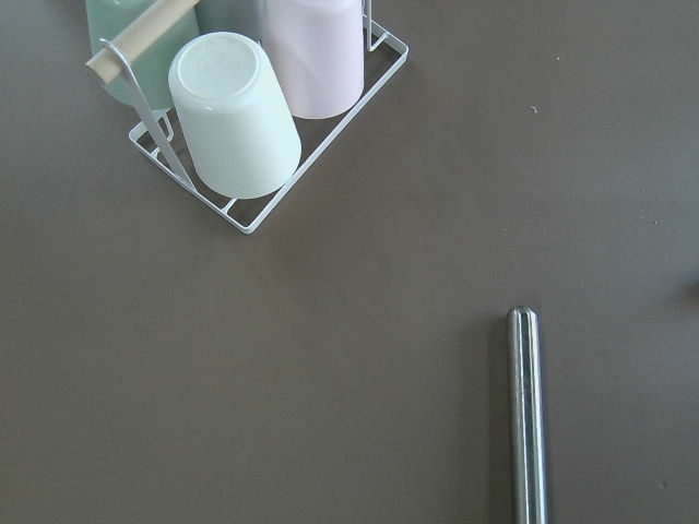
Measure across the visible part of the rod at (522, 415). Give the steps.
Actual size ≈ 2.3 cm
Edges: (511, 416), (542, 414)
Apparent size = √((542 − 511)² + (416 − 414)²) = 31 px
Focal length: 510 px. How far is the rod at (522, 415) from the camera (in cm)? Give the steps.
Distance from the camera = focal length × actual size ÷ apparent size = 510 × 2.3 ÷ 31 = 37.8 cm
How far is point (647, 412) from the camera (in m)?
0.41
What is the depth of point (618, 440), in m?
0.40
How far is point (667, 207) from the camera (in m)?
0.46
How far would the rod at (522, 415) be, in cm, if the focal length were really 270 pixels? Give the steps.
Distance from the camera = focal length × actual size ÷ apparent size = 270 × 2.3 ÷ 31 = 20.0 cm
